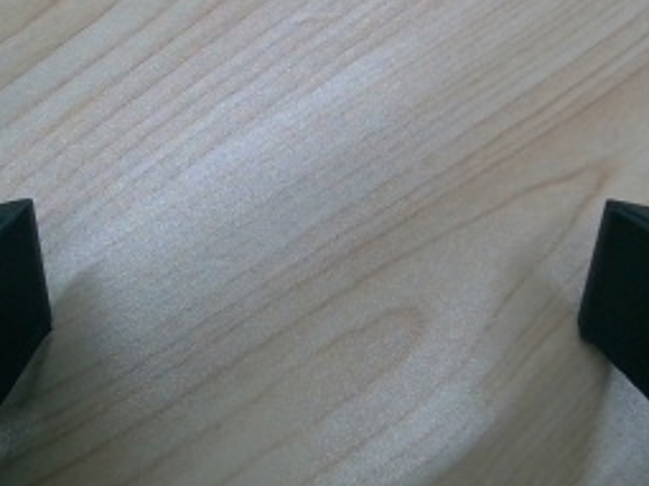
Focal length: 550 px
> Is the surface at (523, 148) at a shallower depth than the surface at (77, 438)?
no
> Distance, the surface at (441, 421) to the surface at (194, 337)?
Close to 4.3 cm.
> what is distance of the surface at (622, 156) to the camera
11.3 cm from the camera.
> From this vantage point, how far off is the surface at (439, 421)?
9.2 cm or so.
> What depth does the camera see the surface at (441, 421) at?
The depth is 9.2 cm.
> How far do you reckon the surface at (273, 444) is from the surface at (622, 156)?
My estimate is 8.6 cm.
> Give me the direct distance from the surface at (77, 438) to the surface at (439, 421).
Close to 5.8 cm.
